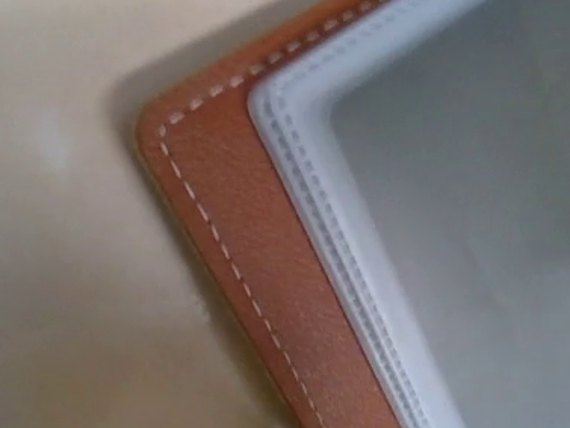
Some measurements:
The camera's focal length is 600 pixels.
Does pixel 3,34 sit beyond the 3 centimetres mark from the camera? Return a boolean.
true
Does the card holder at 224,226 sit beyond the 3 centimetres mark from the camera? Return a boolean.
true
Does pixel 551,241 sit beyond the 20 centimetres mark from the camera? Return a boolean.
false
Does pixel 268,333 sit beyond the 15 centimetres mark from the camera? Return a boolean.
false
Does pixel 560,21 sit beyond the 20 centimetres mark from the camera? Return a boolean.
false
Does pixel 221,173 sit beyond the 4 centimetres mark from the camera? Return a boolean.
true
